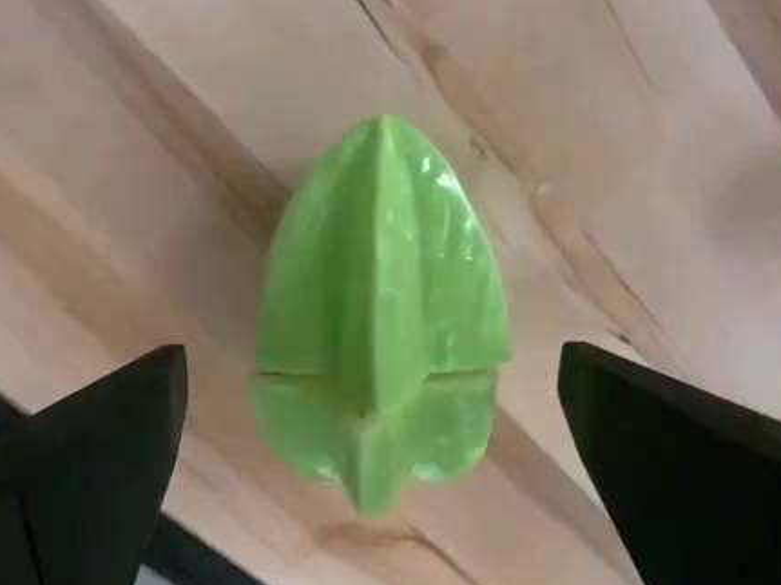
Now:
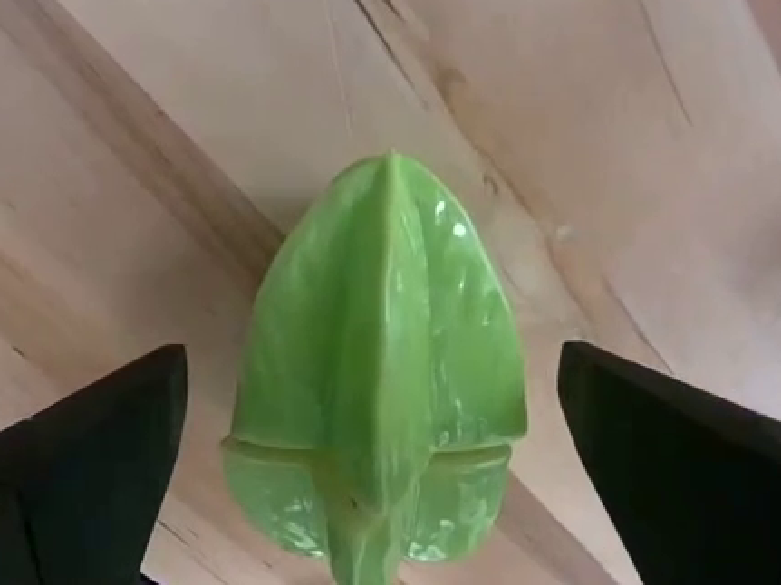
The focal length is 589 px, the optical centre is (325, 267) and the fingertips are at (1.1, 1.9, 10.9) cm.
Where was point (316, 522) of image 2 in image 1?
[324, 435]
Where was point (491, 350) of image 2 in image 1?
[476, 280]
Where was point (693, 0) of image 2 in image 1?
out of view
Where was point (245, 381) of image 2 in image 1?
[263, 320]
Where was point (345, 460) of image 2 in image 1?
[351, 384]
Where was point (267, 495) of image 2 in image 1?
[288, 416]
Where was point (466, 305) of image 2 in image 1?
[451, 243]
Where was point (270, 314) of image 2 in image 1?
[283, 260]
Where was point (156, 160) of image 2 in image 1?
[184, 133]
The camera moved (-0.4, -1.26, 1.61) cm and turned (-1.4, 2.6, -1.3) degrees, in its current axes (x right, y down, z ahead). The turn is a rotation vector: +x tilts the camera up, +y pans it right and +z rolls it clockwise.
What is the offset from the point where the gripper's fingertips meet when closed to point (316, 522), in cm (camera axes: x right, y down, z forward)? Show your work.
Match in image 1: (324, 435)
Lens distortion: small
Without the rotation = (324, 435) rotated by (1.4, -2.6, 1.3) degrees = (294, 419)
Shift in y = 419 - 522 = -103 px
Pixels from centre = 419 - 267 = 152 px
Depth = (focal length * move down - pixels from centre * move ahead) / shift = (589 * (-1.26) - 152 * 1.61) / (-103) = (-742.14 - 244.72) / (-103) = -986.86 / (-103) = 9.6 cm
Right of the camera = (x - centre x) * depth / focal length = (316 - 325) * 9.6 / 589 = -0.1 cm
Down from the camera = (y - centre y) * depth / focal length = (522 - 267) * 9.6 / 589 = 4.2 cm
Offset = (right, down, depth) - fingertips = (-0.1, 4.2, 9.6) - (1.1, 1.9, 10.9) = (-1.2, 2.3, -1.3) cm
Between the fingers? maybe
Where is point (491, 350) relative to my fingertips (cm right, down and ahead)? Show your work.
Match in image 1: (476, 280)
Lens distortion: small
Without the rotation = (476, 280) rotated by (1.4, -2.6, 1.3) degrees = (448, 269)
Shift in y = 269 - 350 = -81 px
Pixels from centre = 269 - 267 = 2 px
Depth = (focal length * move down - pixels from centre * move ahead) / shift = (589 * (-1.26) - 2 * 1.61) / (-81) = (-742.14 - 3.22) / (-81) = -745.36 / (-81) = 9.2 cm
Right of the camera = (x - centre x) * depth / focal length = (491 - 325) * 9.2 / 589 = 2.6 cm
Down from the camera = (y - centre y) * depth / focal length = (350 - 267) * 9.2 / 589 = 1.3 cm
Offset = (right, down, depth) - fingertips = (2.6, 1.3, 9.2) - (1.1, 1.9, 10.9) = (1.5, -0.6, -1.7) cm
Between the fingers? maybe
